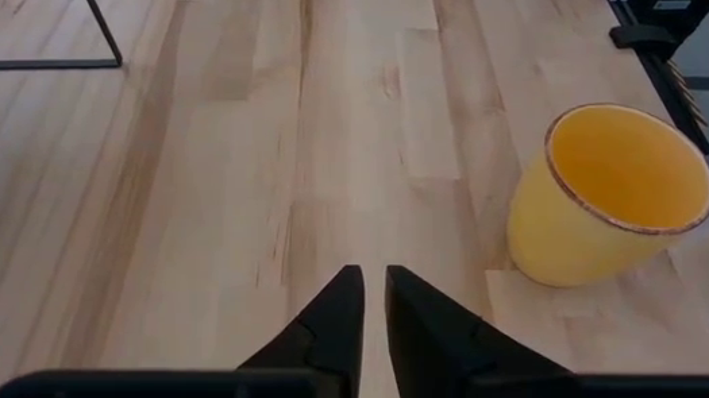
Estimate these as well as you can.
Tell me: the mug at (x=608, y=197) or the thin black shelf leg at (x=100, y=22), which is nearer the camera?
mug
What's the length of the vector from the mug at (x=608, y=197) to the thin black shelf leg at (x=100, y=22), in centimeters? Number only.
43.2
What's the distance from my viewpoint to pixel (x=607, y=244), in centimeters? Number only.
23.0
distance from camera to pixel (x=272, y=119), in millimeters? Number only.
385
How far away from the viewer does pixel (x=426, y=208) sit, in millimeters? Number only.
341
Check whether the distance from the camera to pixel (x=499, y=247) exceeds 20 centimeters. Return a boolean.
true
